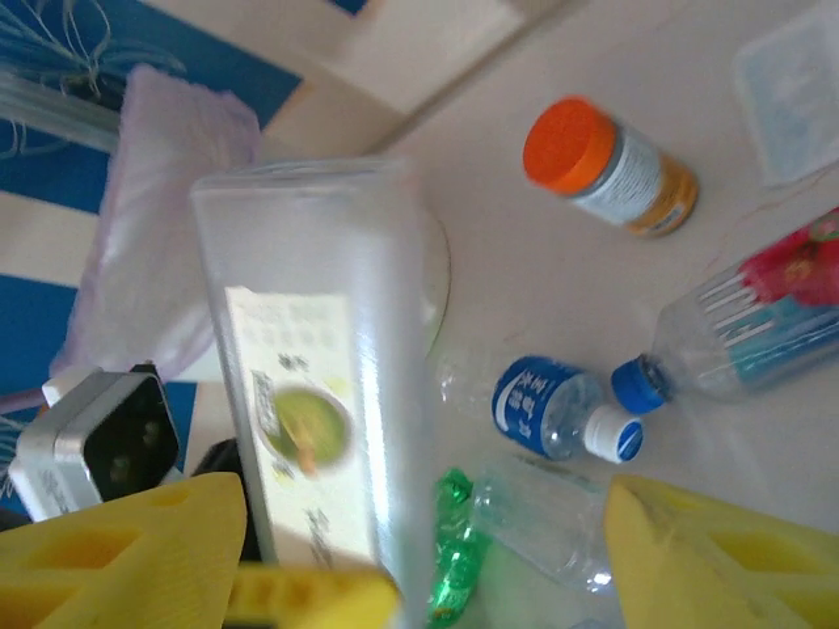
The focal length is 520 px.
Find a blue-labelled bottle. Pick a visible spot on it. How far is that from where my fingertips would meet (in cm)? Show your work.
Where the fingertips would meet: pixel (424, 498), depth ≈ 9.4 cm
Blue-labelled bottle: pixel (762, 321), depth ≈ 23.5 cm
Forward = object depth - fingertip depth = 23.5 - 9.4 = 14.1 cm
Right of the fingertips ≈ 15.8 cm
Down from the fingertips ≈ -3.0 cm
Total distance = sqrt(forward^2 + right^2 + down^2) = sqrt(14.1^2 + 15.8^2 + (-3.0)^2) = 21.4 cm
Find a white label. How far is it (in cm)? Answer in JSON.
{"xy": [631, 190], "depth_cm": 29.4}
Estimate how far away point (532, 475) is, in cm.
33.0
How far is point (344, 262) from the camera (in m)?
0.125
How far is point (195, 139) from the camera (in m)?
0.375
